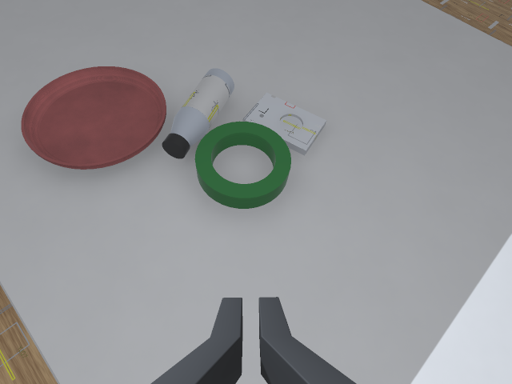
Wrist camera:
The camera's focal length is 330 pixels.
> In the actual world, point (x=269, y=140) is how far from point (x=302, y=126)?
0.06m
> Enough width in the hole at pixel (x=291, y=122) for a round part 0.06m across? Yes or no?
no
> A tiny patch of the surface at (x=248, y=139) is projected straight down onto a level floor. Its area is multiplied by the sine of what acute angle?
0°
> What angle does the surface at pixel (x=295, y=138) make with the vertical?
90°
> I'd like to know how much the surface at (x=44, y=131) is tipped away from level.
0°
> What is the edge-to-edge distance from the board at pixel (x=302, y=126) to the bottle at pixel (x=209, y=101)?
0.03m
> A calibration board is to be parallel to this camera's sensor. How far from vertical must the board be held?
58°
